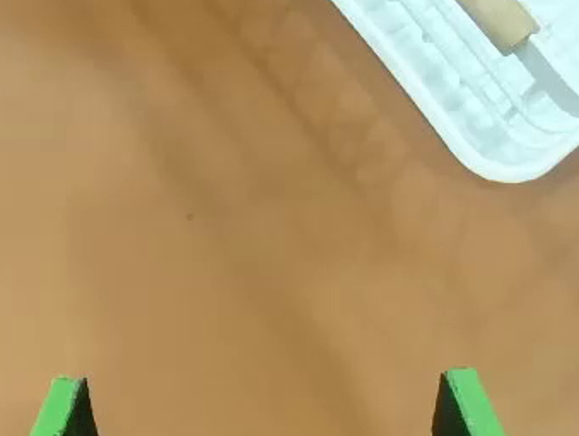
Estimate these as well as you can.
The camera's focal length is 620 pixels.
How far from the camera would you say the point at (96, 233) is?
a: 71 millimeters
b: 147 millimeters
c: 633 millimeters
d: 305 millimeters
d
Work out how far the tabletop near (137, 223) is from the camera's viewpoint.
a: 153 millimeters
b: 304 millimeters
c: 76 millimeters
b
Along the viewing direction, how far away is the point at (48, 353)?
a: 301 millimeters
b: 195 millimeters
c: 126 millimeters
a
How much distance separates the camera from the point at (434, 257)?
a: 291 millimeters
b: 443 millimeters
a
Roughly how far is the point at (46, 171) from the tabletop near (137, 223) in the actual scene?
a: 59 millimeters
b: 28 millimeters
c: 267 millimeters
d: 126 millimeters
a
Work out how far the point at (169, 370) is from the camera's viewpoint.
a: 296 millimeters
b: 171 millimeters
a
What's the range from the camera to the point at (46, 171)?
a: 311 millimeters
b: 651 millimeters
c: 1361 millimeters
a
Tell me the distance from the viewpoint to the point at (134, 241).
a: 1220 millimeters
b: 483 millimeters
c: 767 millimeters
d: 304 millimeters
d
